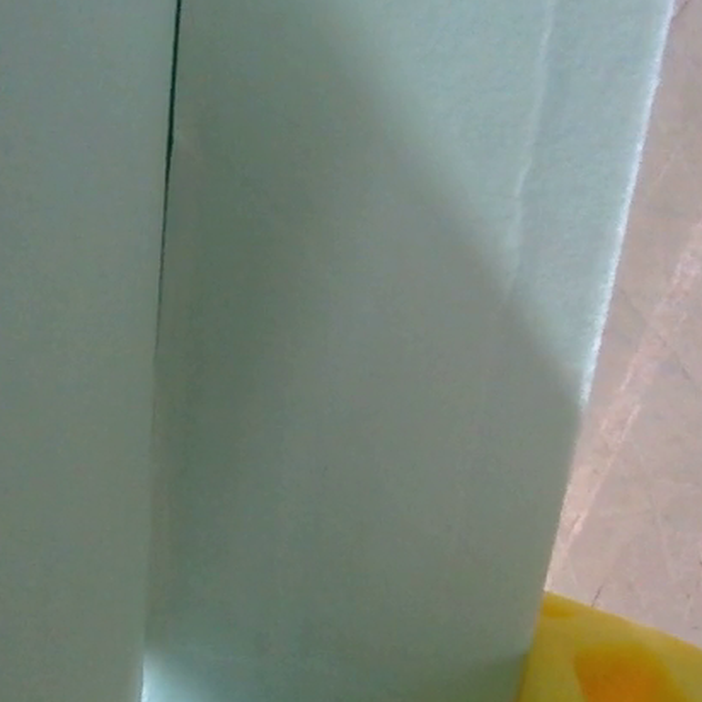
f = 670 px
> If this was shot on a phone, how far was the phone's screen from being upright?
~82°
